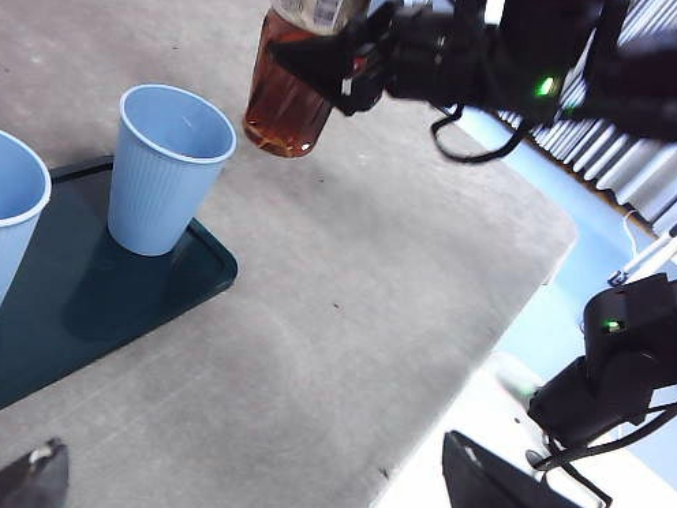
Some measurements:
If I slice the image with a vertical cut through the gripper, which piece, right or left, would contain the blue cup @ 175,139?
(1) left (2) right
(1)
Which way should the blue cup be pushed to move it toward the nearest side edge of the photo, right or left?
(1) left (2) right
(1)
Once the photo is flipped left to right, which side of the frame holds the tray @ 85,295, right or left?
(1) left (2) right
(2)
